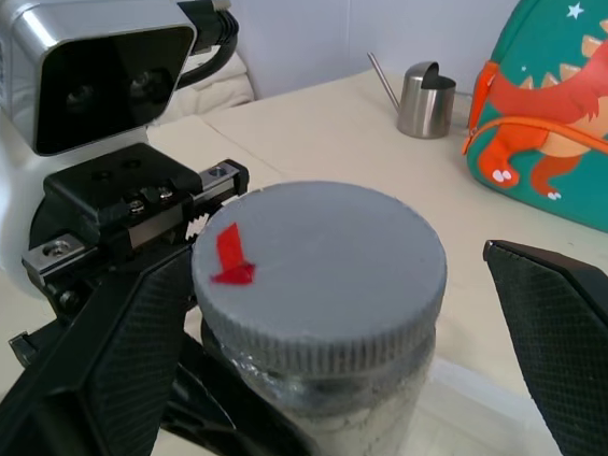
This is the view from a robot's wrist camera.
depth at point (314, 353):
68 mm.
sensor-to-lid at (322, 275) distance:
79 mm.
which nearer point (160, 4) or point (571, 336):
Point (571, 336).
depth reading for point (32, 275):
113 mm.
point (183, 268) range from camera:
85 mm.
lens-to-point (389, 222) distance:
93 mm.
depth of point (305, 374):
72 mm.
